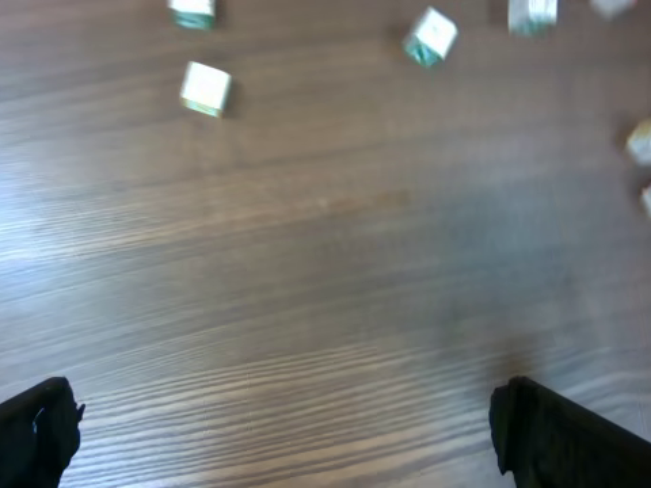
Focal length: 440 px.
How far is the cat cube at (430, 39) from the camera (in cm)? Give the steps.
True size ≈ 3.8 cm
Opposite edges: (413, 27), (448, 51)
Apparent size = √((448 - 413)² + (51 - 27)²) = 42 px
Distance from the camera = focal length × true size / apparent size = 440 × 3.8 / 42 = 39.8 cm
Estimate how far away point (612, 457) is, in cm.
6.4
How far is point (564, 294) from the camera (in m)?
0.45
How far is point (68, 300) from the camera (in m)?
0.37
